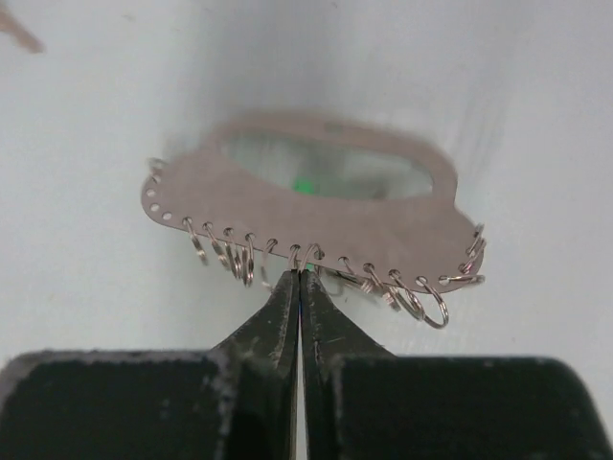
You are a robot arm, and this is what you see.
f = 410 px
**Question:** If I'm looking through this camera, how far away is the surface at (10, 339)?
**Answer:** approx. 25.0 centimetres

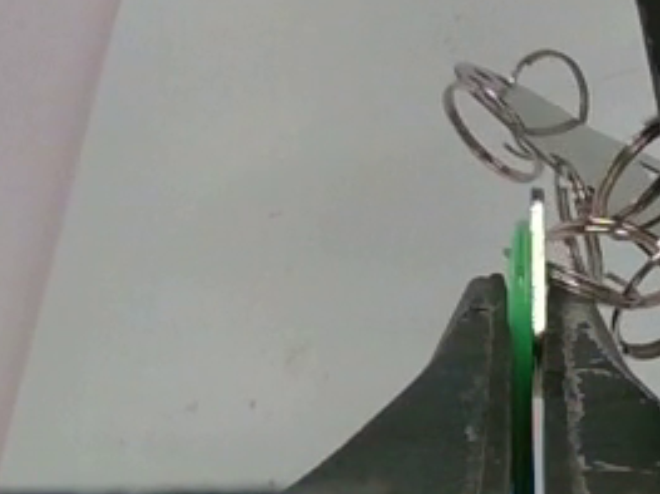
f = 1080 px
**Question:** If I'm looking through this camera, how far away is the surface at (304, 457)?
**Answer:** approx. 54.0 centimetres

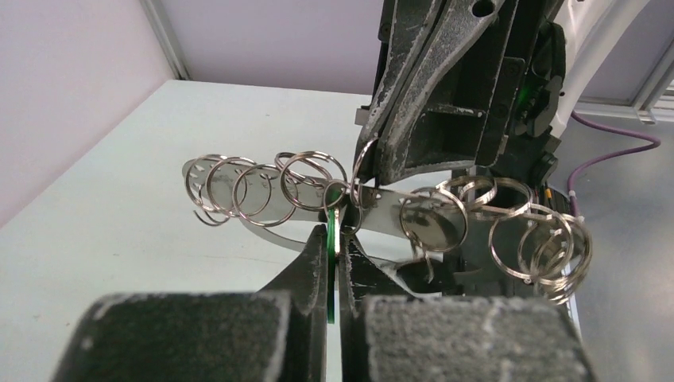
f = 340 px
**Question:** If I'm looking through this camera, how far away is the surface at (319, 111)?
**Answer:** approx. 71.0 centimetres

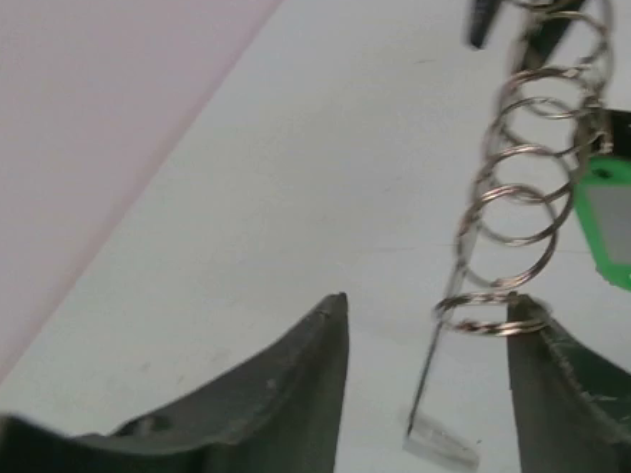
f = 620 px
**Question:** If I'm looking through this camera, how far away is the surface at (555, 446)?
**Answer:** approx. 8.7 centimetres

